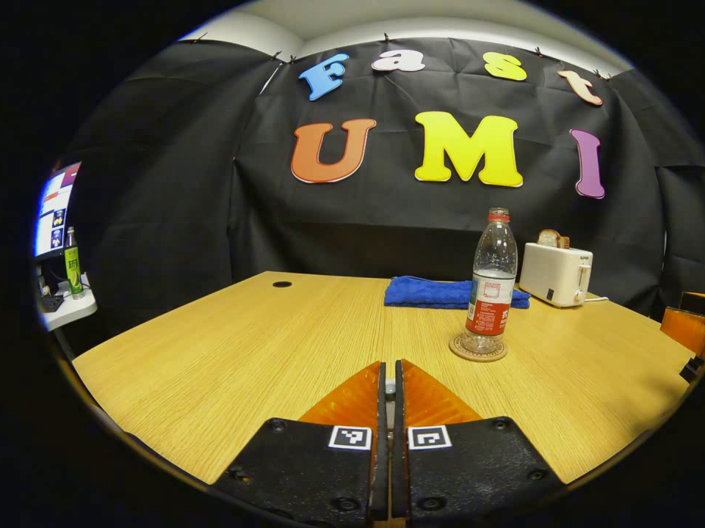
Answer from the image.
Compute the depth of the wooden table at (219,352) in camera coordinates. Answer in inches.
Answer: 10.5 in
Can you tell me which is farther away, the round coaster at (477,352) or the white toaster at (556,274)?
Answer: the white toaster
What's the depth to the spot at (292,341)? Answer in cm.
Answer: 32.4 cm
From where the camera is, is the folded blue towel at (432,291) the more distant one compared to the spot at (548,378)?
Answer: yes
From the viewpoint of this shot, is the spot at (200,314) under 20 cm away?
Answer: no
